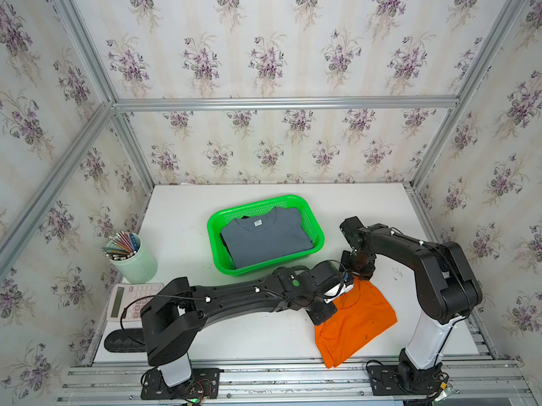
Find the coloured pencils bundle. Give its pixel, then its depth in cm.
(124, 245), 88.3 cm
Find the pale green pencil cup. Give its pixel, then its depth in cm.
(126, 251), 89.2 cm
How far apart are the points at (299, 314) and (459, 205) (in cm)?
70.3
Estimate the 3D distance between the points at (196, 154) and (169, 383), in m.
0.830
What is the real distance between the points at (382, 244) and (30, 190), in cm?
84.9
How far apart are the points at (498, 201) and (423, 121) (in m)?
0.383
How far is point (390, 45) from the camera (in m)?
0.857
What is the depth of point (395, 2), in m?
0.774
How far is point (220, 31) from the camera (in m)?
0.823
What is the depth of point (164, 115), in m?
1.032
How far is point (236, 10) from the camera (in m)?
0.786
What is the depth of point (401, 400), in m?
0.729
